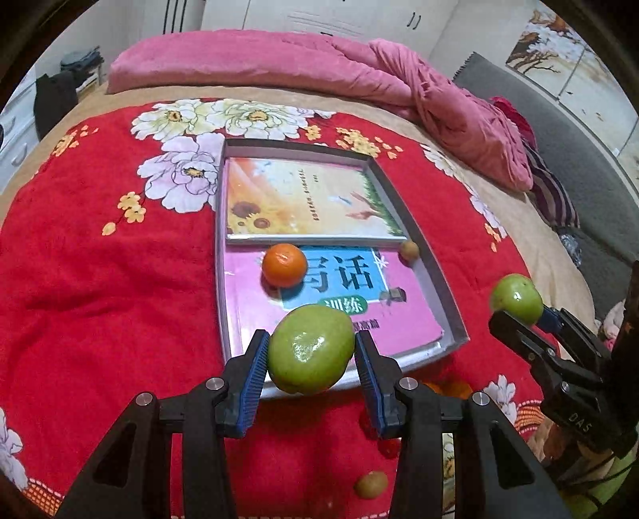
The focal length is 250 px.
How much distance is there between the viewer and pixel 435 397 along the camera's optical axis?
0.225 ft

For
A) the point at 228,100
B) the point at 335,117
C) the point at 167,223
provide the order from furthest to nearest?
the point at 335,117, the point at 228,100, the point at 167,223

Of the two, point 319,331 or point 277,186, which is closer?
point 319,331

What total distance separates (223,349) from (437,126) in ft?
2.545

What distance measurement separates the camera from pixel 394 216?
1.019 feet

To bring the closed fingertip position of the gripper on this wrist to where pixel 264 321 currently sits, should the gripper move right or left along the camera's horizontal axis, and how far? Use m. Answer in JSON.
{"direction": "left", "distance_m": 0.041}

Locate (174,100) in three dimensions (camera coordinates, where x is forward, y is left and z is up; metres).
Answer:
(0.325, 0.265, 0.327)

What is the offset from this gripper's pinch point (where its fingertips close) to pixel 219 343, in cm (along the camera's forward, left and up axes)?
(4.9, 7.5, -2.1)

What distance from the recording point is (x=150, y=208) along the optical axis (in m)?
0.212

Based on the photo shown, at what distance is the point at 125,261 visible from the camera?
0.588 ft

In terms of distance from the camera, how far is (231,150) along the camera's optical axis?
0.284 meters

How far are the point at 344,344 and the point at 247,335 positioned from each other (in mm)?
106

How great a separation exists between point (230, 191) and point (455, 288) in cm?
30.2

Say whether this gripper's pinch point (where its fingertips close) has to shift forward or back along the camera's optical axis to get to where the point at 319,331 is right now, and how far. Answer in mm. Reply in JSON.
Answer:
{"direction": "back", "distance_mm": 25}

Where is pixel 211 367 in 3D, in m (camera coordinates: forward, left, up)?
(0.167, 0.079, -0.072)

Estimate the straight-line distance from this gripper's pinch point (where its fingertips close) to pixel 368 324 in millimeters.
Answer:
108

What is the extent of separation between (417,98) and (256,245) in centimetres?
73.9

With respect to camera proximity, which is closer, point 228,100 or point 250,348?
point 250,348

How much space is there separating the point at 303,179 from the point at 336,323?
0.237 metres

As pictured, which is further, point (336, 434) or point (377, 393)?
point (336, 434)

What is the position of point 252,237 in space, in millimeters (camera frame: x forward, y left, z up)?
(223, 58, 33)

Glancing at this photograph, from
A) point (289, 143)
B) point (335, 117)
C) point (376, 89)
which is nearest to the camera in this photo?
point (289, 143)

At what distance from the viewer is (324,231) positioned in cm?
25.5

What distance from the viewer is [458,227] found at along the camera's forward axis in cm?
35.9

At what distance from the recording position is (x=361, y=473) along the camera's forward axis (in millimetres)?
154

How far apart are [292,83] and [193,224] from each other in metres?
0.539

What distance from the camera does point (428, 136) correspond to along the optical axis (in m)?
0.611
